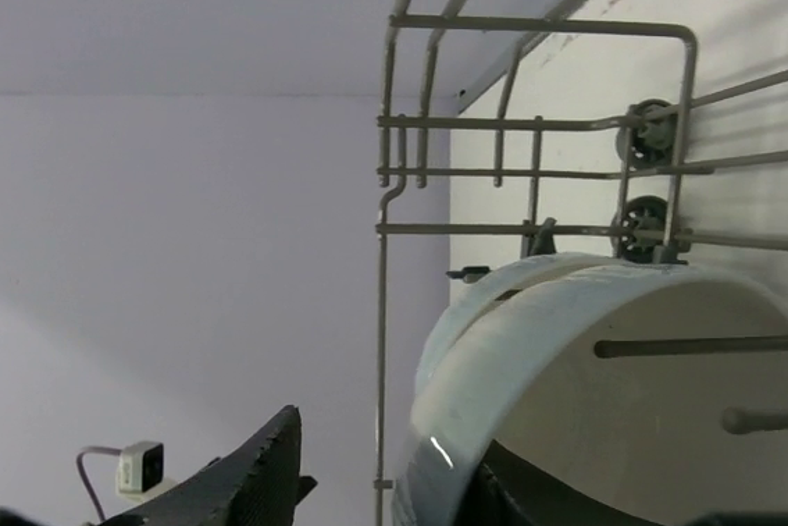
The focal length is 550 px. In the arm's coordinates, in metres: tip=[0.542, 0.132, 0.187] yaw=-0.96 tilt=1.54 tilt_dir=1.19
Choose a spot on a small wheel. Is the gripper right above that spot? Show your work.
Small wheel: pixel (646, 212)
Where the gripper would land: (717, 400)
Error right in the picture ≈ -0.107 m
Error up in the picture ≈ 0.093 m
Picture right, in the arm's axes = (cos(yaw), sin(yaw)) = (cos(-0.96), sin(-0.96)) = (0.574, -0.819)
Picture up, in the arm's axes = (-sin(yaw), cos(yaw)) = (0.819, 0.574)
Move = error right × picture right + error up × picture up = -0.107 × (0.574, -0.819) + 0.093 × (0.819, 0.574) = (0.015, 0.141) m
New position = tip + move = (0.542, 0.132) + (0.015, 0.141) = (0.557, 0.273) m
Length of the move = √(0.015² + 0.141²) = 0.142 m
Lined up (within 0.02 m)? 0.142 ≥ 0.02, so no
